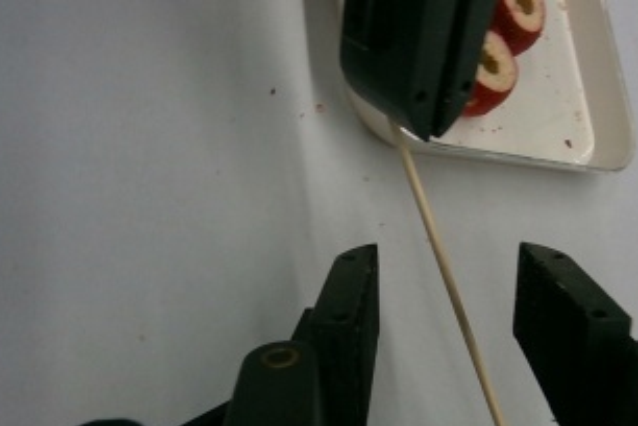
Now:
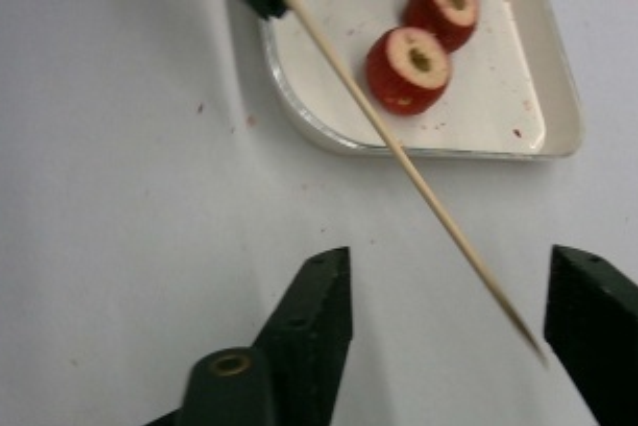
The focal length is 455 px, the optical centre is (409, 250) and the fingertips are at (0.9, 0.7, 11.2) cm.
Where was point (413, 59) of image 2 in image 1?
[483, 60]
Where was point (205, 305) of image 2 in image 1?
[267, 290]
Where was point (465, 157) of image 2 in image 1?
[519, 163]
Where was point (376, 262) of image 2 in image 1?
[429, 260]
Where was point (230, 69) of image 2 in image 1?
[303, 52]
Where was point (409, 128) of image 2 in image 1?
[469, 129]
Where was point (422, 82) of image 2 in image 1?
[490, 84]
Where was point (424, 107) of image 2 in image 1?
[487, 109]
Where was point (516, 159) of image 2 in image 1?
[569, 170]
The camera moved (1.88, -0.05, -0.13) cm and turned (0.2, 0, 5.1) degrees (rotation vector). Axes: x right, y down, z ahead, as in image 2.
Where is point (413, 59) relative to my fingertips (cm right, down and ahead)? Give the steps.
Same point in image 1: (483, 60)
Lens distortion: small
With the camera's turn undone = (483, 60) rotated by (-0.2, 0, -5.1) degrees = (466, 56)
Shift in x = 466 - 413 = 53 px
Pixels from centre = 466 - 409 = 57 px
Depth = (focal length × move right - pixels from centre × move ahead) / shift = (455 × 1.88 - 57 × (-0.13)) / 53 = (855.4 - (-7.41)) / 53 = 862.81 / 53 = 16.3 cm
Right of the camera = (x - centre x) × depth / focal length = (413 - 409) × 16.3 / 455 = 0.1 cm
Down from the camera = (y - centre y) × depth / focal length = (59 - 250) × 16.3 / 455 = -6.8 cm
Offset = (right, down, depth) - fingertips = (0.1, -6.8, 16.3) - (0.9, 0.7, 11.2) = (-0.8, -7.5, 5.1) cm
Between the fingers? no
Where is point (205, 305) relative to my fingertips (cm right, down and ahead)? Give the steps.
Same point in image 1: (267, 290)
Lens distortion: small
With the camera's turn undone = (267, 290) rotated by (-0.2, 0, -5.1) degrees = (271, 304)
Shift in x = 271 - 205 = 66 px
Pixels from centre = 271 - 409 = -138 px
Depth = (focal length × move right - pixels from centre × move ahead) / shift = (455 × 1.88 - (-138) × (-0.13)) / 66 = (855.4 - 17.94) / 66 = 837.46 / 66 = 12.7 cm
Right of the camera = (x - centre x) × depth / focal length = (205 - 409) × 12.7 / 455 = -5.7 cm
Down from the camera = (y - centre y) × depth / focal length = (305 - 250) × 12.7 / 455 = 1.5 cm
Offset = (right, down, depth) - fingertips = (-5.7, 1.5, 12.7) - (0.9, 0.7, 11.2) = (-6.6, 0.8, 1.5) cm
Between the fingers? no
